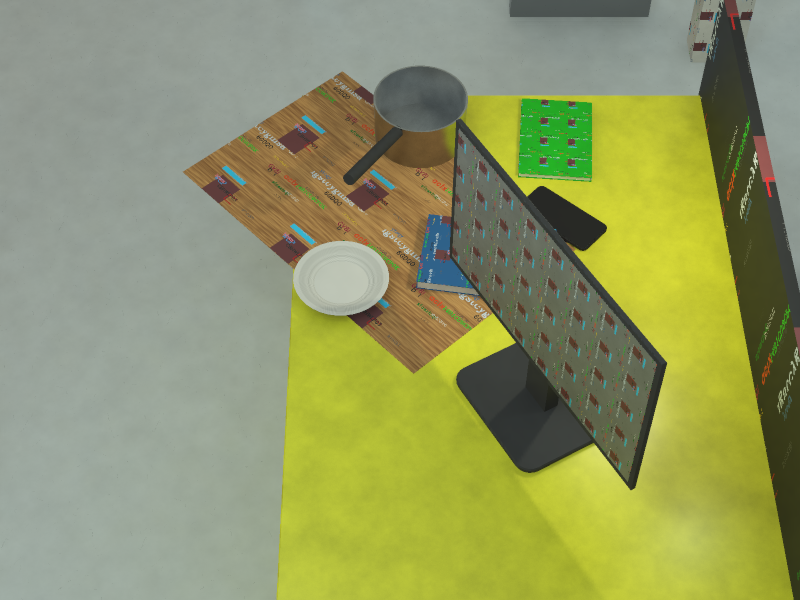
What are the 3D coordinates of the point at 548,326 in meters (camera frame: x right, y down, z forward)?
(0.217, 0.039, 2.152)

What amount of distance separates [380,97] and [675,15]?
1.451 meters

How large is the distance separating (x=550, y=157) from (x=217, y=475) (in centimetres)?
94.9

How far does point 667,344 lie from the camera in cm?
242.1

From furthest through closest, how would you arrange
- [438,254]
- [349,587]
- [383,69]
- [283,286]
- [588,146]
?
[383,69], [283,286], [588,146], [438,254], [349,587]

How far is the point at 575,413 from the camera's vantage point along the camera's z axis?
2192mm

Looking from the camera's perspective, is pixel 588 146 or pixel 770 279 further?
pixel 588 146

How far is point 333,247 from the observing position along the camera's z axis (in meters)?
2.525

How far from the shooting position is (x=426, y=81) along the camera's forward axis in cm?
271.3

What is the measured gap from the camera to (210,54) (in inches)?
148.04

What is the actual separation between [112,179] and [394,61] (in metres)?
0.785

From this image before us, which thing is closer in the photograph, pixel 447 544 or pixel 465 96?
pixel 447 544

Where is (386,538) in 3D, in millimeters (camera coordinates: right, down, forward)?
(-20, 356, 2197)

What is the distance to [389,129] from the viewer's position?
2.609 metres

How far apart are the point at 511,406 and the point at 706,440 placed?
309mm

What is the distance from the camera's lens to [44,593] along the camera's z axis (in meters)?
2.828

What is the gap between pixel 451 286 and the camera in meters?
2.474
